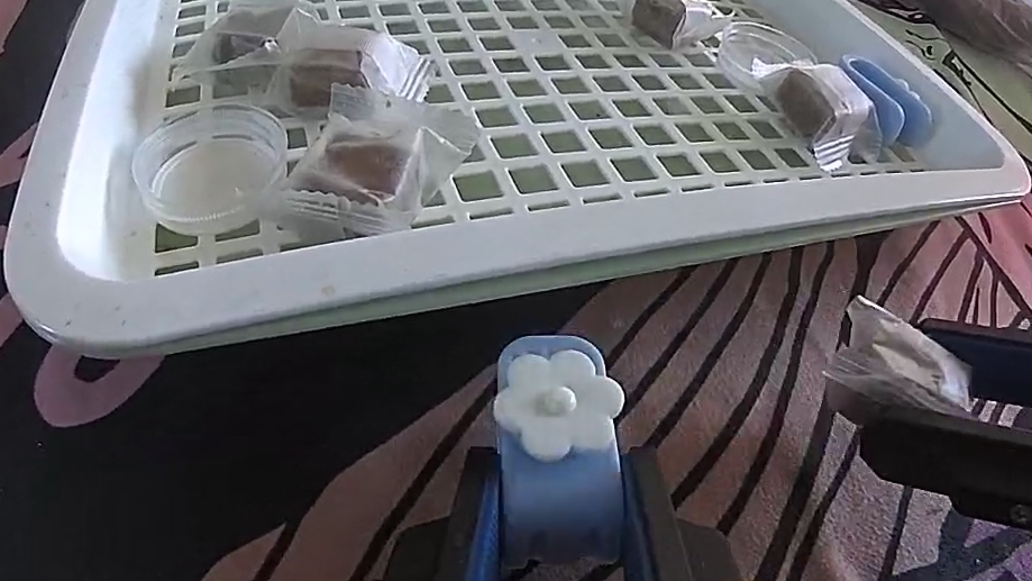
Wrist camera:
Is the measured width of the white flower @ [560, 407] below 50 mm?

yes

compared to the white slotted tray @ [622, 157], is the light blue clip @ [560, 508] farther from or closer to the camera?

closer

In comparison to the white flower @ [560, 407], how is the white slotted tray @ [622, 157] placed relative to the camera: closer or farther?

farther

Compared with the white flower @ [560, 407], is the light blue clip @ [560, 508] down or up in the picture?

down

